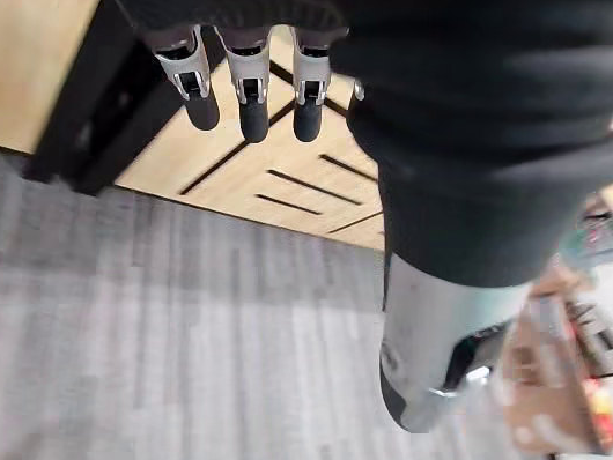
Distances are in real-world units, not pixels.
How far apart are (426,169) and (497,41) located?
0.022 meters

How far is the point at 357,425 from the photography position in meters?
1.037

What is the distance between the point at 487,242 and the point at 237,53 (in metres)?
0.124

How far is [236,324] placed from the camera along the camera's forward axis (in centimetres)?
85.0

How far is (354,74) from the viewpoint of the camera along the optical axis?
0.217ft

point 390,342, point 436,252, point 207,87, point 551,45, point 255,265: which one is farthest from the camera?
point 255,265

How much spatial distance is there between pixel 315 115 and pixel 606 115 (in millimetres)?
132

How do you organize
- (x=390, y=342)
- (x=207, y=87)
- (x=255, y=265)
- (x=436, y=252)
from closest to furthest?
(x=436, y=252)
(x=390, y=342)
(x=207, y=87)
(x=255, y=265)

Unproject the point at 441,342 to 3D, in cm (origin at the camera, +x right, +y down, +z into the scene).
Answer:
(3.1, 2.6, 8.2)

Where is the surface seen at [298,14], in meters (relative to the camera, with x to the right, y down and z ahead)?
(-0.002, -0.043, 0.069)

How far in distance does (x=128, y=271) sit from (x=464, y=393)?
736mm

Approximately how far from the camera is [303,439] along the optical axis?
87.9cm

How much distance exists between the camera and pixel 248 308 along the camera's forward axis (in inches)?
35.14

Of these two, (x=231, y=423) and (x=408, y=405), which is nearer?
(x=408, y=405)

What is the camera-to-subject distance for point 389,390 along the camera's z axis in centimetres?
10.3

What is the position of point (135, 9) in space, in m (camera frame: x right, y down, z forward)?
(-0.038, -0.049, 0.075)

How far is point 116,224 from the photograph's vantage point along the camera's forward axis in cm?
71.3

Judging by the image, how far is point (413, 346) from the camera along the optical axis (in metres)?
0.087

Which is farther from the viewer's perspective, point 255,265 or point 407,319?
point 255,265

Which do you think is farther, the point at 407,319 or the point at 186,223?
the point at 186,223

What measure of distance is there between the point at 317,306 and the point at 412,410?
1011mm

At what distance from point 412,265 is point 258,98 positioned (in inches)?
4.94

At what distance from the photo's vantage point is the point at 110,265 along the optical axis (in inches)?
26.69
